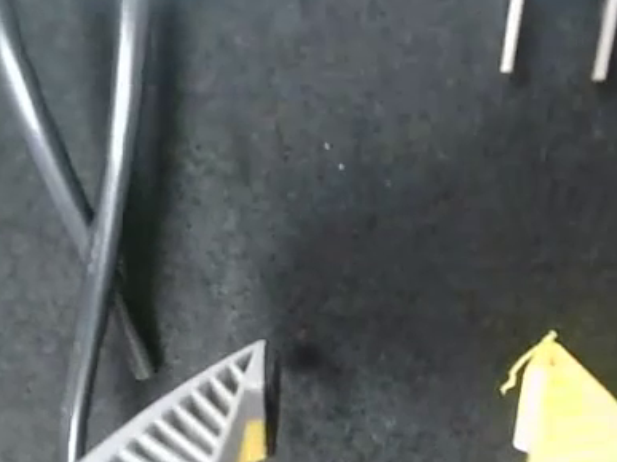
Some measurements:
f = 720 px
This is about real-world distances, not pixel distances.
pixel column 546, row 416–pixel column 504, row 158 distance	1.6 inches
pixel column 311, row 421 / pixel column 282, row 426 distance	0.2 inches
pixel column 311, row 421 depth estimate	5.1 inches
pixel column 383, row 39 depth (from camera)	4.5 inches
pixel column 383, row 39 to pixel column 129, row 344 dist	2.7 inches
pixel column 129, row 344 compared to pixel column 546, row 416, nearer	Pixel column 546, row 416
